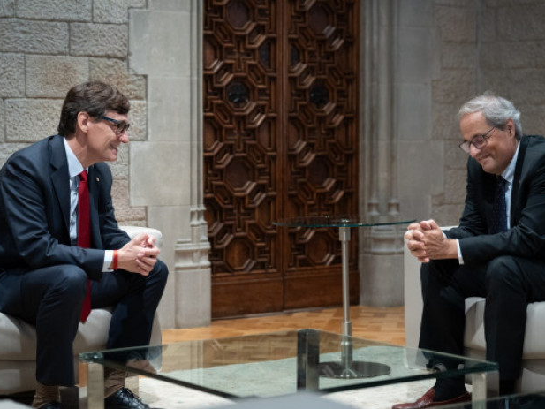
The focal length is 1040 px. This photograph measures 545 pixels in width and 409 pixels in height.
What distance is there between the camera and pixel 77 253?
12.7ft

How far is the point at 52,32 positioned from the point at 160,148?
883 millimetres

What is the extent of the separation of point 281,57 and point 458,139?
139 cm

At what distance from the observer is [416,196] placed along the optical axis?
6867 mm

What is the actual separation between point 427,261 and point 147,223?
7.82 ft

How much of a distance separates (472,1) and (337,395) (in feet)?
11.9

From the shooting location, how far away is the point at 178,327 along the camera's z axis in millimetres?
6010

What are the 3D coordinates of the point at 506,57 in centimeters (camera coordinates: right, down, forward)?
(157, -98, 691)

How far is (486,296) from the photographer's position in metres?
3.84

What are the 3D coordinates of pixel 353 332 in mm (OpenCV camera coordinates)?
(461, 727, 5878)

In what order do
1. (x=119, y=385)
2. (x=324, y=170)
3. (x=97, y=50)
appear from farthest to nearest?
(x=324, y=170) > (x=97, y=50) > (x=119, y=385)

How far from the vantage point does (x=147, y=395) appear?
4.22 m

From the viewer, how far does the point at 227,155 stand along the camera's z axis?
20.8 ft

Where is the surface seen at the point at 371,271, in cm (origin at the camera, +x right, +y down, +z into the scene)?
(65, 44, 676)

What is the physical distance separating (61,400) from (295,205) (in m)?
3.03

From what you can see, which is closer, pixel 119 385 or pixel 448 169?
pixel 119 385

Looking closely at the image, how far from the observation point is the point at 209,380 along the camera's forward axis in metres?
3.07

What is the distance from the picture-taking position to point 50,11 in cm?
557

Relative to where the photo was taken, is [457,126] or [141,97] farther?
[457,126]

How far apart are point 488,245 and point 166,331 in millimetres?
2548

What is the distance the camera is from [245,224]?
6427 millimetres

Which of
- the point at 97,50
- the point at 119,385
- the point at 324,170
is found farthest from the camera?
the point at 324,170

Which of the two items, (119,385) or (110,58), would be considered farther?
(110,58)
